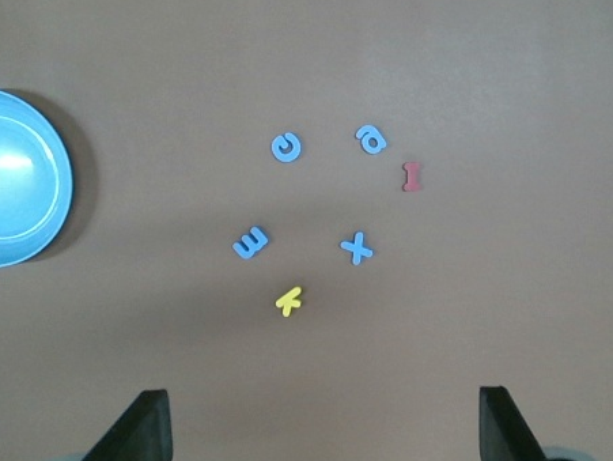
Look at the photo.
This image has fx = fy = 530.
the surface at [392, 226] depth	59.4 cm
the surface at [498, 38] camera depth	54.7 cm
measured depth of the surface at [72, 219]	63.2 cm
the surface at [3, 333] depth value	66.4 cm
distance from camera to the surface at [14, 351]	66.7 cm
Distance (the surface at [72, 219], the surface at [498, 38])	52.2 cm
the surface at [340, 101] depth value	57.7 cm
